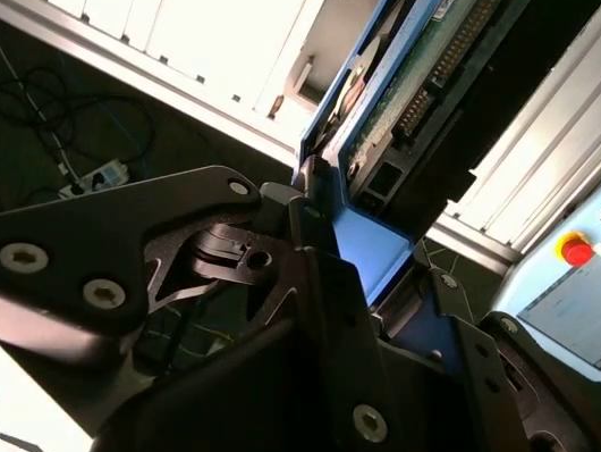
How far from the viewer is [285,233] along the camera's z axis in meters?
0.115

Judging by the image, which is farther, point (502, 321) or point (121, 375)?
point (502, 321)

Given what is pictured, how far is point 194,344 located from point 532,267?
1444 millimetres

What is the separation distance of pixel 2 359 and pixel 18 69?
150.5 centimetres

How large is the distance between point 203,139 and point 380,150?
1.290 meters

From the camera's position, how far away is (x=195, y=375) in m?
0.068

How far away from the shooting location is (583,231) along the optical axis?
0.479 meters

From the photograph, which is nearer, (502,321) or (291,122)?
(502,321)

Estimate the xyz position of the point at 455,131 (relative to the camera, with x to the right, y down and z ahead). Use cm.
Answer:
(4.0, -2.5, 11.6)

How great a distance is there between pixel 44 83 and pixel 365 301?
4.865 ft

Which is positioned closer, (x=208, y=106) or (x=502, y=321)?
(x=502, y=321)

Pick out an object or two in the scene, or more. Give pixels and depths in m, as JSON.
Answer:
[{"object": "disk", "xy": [421, 81], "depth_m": 0.121}]

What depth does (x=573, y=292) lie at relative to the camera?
0.518 metres

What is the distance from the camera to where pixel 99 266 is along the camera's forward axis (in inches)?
2.88

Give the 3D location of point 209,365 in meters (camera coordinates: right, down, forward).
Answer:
(-0.014, 0.022, 0.071)

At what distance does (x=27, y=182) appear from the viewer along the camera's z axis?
1432mm

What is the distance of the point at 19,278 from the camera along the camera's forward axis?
0.065 m

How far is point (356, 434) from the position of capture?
2.46 inches
